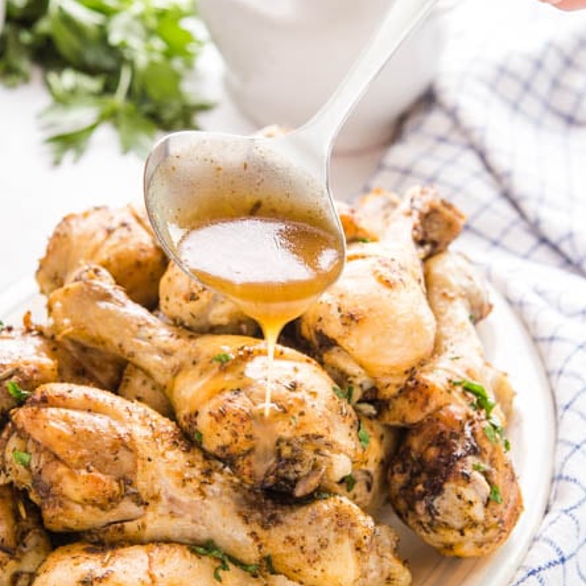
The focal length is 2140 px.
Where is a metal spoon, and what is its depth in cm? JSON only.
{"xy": [306, 151], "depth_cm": 72.8}
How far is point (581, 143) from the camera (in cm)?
92.4
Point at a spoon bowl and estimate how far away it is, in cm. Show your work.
Pixel: (236, 185)
Edge pixels: (144, 181), (327, 188)
Size in pixels = sqrt((327 - 144)^2 + (188 - 181)^2) = 183 px
Physical size: about 6.2 cm
Distance = focal length * physical size / size in pixels = 2140 * 6.2 / 183 = 72.5 cm
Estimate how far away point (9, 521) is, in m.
0.670
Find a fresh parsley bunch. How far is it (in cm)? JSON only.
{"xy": [98, 34], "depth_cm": 95.9}
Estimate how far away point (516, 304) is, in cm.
80.3
